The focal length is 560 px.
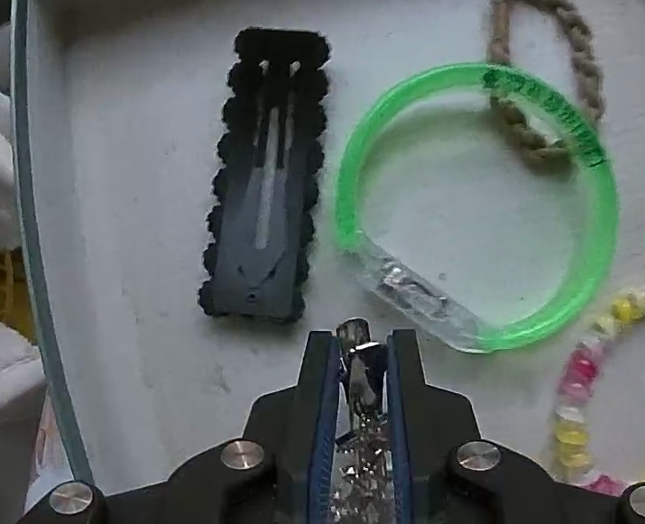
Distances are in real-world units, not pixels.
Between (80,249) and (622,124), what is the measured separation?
17.2 centimetres

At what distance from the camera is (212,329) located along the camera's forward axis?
0.493 feet

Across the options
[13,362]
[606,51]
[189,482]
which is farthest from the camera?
[13,362]

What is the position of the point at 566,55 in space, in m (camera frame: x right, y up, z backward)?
(0.079, 0.066, -0.158)

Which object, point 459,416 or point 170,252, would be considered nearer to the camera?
point 459,416

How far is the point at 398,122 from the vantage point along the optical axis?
0.509 feet

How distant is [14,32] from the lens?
0.12 metres

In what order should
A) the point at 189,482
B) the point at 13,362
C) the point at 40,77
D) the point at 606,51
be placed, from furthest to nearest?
the point at 13,362 → the point at 606,51 → the point at 40,77 → the point at 189,482

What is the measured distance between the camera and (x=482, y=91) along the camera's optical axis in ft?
0.51

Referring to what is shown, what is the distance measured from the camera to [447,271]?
0.495 feet

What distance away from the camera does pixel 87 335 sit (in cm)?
14.3

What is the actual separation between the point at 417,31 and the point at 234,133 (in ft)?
0.21

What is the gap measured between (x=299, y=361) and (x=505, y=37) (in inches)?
4.48

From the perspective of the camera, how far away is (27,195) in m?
0.12

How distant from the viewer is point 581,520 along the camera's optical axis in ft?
0.22

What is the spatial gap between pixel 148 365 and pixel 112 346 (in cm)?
1.2

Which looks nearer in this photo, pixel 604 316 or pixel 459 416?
pixel 459 416

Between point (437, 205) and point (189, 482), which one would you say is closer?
point (189, 482)

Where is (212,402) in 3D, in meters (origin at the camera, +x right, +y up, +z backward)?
(-0.030, -0.039, -0.148)

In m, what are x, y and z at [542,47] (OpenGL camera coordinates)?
(0.070, 0.068, -0.159)

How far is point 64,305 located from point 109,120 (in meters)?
0.06

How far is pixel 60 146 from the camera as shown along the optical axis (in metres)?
0.15

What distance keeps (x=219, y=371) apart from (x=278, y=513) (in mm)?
80
